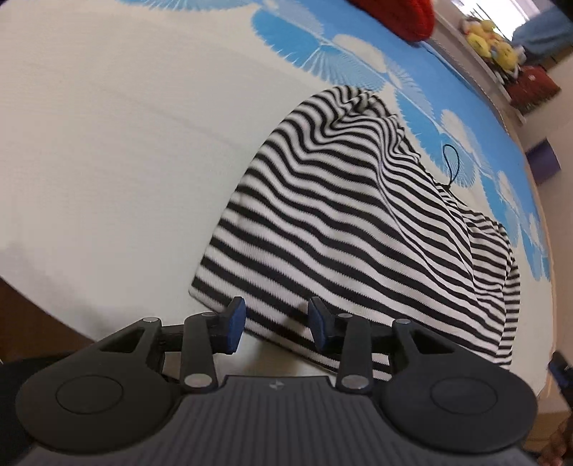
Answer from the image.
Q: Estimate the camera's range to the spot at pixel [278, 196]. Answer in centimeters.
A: 20.7 cm.
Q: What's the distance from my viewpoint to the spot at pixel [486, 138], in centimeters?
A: 65.2 cm.
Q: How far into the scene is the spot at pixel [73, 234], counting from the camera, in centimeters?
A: 16.1 cm.
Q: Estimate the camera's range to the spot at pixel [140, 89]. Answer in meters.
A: 0.218 m.
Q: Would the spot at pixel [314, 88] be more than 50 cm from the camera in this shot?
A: Nope.
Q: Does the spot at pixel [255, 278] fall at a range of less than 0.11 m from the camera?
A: Nope.
